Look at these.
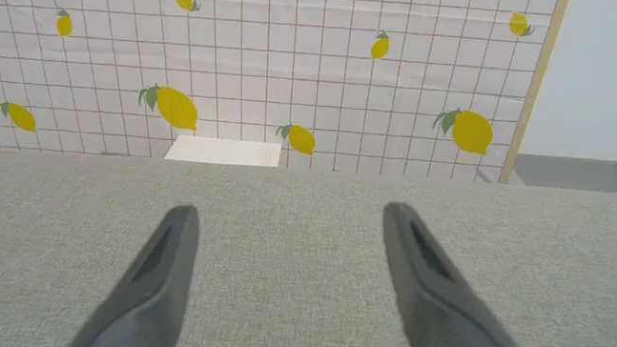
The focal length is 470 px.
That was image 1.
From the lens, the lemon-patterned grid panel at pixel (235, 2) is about 85.4 centimeters away.
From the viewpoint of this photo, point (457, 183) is 46.4 centimeters away.
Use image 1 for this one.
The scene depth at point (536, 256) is 35.8 centimeters.
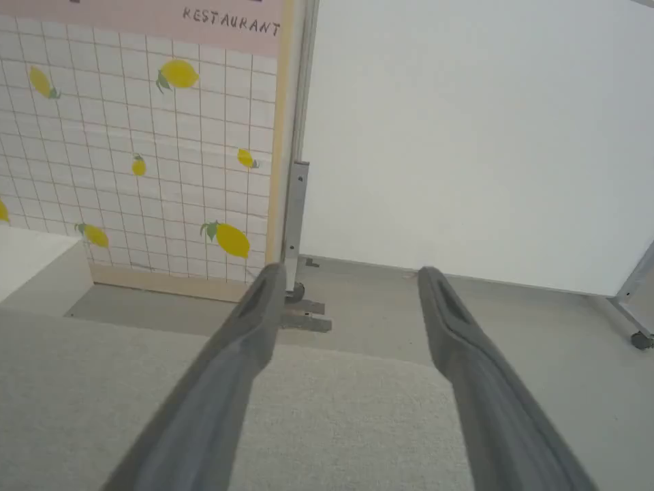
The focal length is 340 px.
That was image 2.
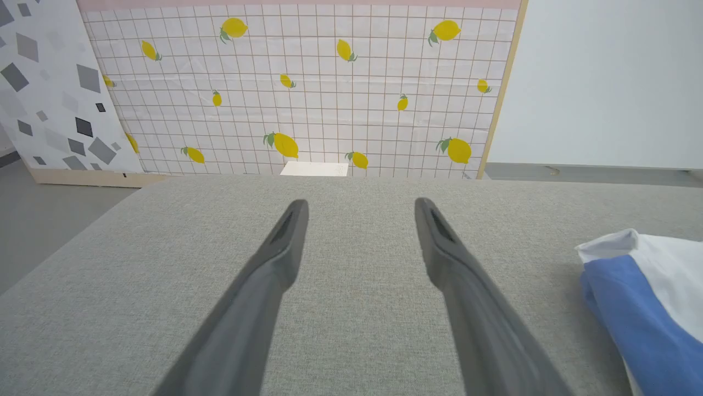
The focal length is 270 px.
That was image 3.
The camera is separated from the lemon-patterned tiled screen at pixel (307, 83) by 84.2 centimeters.
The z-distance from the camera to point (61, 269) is 27.4 centimeters.
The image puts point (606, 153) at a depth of 109.4 centimeters.
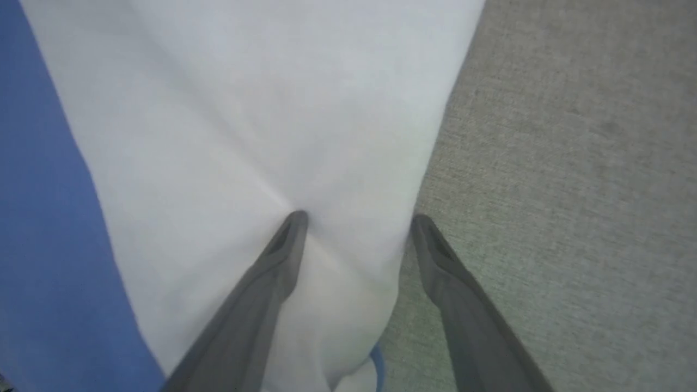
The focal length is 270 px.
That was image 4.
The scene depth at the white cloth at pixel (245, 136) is 10.3 centimeters.
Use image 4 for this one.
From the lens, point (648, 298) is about 9.1 centimeters away.
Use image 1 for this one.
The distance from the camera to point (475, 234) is 38.1 centimeters.
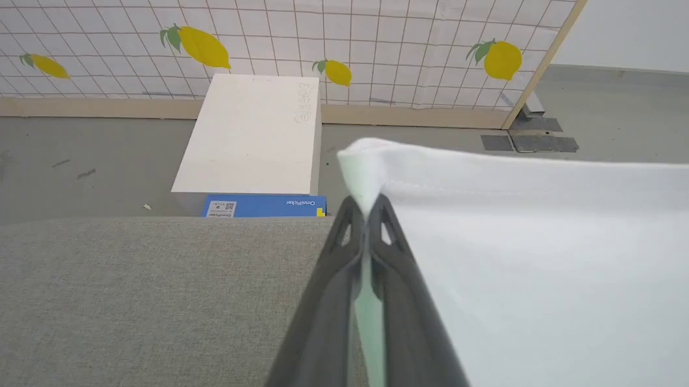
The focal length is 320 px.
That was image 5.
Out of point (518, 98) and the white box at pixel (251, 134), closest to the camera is the white box at pixel (251, 134).
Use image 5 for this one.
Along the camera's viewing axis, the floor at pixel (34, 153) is 74.5 centimeters out.
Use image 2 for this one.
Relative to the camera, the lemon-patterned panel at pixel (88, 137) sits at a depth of 72.5 centimeters.
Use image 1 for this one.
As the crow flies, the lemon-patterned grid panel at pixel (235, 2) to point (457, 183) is 57.7 centimeters.
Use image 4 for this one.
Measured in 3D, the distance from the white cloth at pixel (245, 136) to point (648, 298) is 16.1 centimeters.
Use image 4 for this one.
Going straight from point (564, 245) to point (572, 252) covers 0.4 centimeters.
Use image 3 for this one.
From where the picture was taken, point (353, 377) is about 18.6 centimeters away.
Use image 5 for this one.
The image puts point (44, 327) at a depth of 21.1 centimeters.
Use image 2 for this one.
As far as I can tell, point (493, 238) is 101.9 centimeters from the camera.
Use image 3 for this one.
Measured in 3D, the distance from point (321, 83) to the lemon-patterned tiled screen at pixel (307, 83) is 4.3 centimeters.
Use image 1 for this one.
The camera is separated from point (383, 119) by 96.3 centimeters.
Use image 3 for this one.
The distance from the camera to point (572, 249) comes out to 28.4 centimeters.
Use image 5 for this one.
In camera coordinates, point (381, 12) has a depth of 56.3 centimeters.
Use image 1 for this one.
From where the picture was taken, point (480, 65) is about 90.6 centimeters away.
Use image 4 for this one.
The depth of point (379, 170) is 9.9 centimeters.
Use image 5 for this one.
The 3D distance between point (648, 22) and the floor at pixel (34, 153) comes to 156.7 centimeters.
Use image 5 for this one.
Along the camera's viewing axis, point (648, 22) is 76.0 centimeters out.
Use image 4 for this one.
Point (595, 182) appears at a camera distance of 9.5 centimeters.
